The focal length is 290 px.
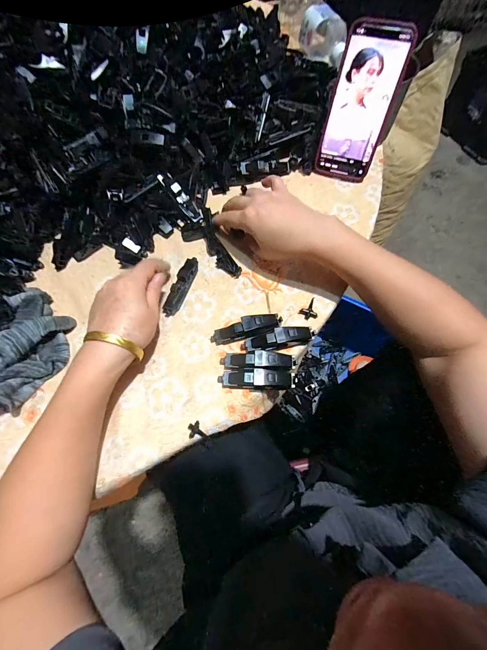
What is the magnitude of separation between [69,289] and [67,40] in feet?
0.967

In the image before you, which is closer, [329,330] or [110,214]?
[110,214]

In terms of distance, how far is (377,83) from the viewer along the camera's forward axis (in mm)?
348

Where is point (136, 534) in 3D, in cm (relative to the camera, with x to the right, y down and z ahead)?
(-34.2, 66.9, 91.5)

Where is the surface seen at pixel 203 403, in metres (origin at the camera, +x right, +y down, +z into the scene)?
(-0.043, 0.084, 0.307)

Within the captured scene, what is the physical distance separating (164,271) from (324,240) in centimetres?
18.1

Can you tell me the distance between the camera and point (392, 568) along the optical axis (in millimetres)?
193

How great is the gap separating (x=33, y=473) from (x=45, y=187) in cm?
32.5

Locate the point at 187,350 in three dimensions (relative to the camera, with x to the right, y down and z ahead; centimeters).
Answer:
(-6.5, 2.9, 33.0)

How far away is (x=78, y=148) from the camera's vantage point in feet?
1.130

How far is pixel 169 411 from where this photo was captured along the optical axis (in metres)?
0.302

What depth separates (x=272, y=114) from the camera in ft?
1.305

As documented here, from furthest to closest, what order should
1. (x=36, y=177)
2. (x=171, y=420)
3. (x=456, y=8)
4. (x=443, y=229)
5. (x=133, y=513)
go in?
(x=456, y=8)
(x=443, y=229)
(x=133, y=513)
(x=36, y=177)
(x=171, y=420)

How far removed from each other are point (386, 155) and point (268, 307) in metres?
0.699

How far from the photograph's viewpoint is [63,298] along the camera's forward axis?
1.178 feet

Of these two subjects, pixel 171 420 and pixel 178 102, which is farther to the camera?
pixel 178 102

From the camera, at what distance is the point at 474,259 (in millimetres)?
1187

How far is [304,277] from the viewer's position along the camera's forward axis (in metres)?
0.360

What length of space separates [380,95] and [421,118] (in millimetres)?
564

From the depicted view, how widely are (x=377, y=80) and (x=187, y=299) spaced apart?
352 mm

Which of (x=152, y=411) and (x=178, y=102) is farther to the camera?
(x=178, y=102)

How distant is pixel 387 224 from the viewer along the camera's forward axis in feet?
3.247

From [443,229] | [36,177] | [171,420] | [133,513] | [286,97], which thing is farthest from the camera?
[443,229]
